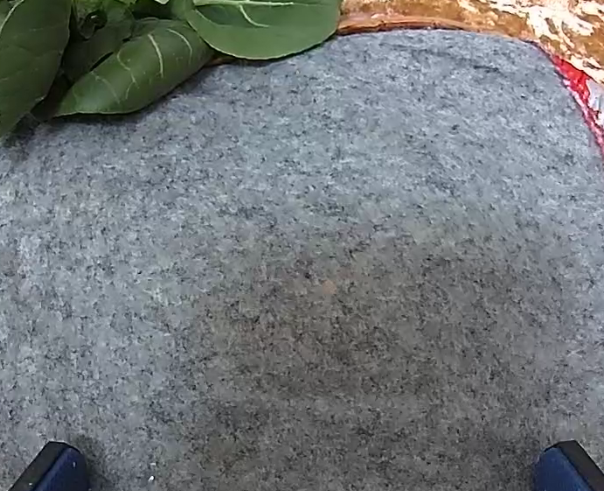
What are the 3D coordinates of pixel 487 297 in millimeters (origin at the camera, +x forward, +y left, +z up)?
(120, -43, -12)

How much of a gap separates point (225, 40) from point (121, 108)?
0.04 meters

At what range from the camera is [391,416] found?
0.352 feet

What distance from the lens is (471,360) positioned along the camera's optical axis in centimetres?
11.3

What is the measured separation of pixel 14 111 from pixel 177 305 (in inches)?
2.58

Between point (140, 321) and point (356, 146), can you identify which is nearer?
point (140, 321)

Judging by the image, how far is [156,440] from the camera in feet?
0.34

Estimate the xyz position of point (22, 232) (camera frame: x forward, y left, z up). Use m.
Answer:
(0.126, 0.072, 0.005)

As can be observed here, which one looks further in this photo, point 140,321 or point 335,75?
point 335,75

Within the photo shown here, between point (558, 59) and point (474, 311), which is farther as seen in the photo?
point (558, 59)

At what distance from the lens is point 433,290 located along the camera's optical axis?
12.0cm

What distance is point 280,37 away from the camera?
0.538 feet

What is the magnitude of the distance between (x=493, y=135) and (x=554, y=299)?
5.1 centimetres

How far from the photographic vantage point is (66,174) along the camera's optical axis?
13.3 cm

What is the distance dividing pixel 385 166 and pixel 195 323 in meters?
0.06

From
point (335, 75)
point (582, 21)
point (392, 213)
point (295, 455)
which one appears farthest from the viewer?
point (582, 21)

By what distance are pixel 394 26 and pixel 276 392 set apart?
0.13 meters

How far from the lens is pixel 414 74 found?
15.6cm

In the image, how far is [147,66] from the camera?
0.470 ft

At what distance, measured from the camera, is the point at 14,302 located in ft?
0.39

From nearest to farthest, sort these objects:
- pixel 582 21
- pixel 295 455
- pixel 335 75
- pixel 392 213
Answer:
1. pixel 295 455
2. pixel 392 213
3. pixel 335 75
4. pixel 582 21

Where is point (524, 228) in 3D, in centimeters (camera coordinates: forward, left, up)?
(12.9, -5.7, 0.5)

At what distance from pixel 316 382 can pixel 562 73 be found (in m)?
0.13
